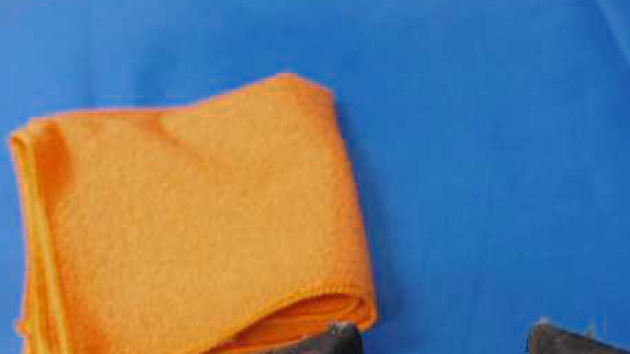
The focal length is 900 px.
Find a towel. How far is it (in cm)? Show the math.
Position in the image: (182, 225)
Edges: (25, 265), (359, 206)
Size in the image = √((359 - 25)² + (265 - 206)²) = 339 px
Physical size ≈ 14.4 cm
Distance from the camera = focal length · physical size / size in the image = 900 · 14.4 / 339 = 38.2 cm
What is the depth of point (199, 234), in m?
0.39
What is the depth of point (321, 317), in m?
0.37
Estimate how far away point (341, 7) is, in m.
0.51
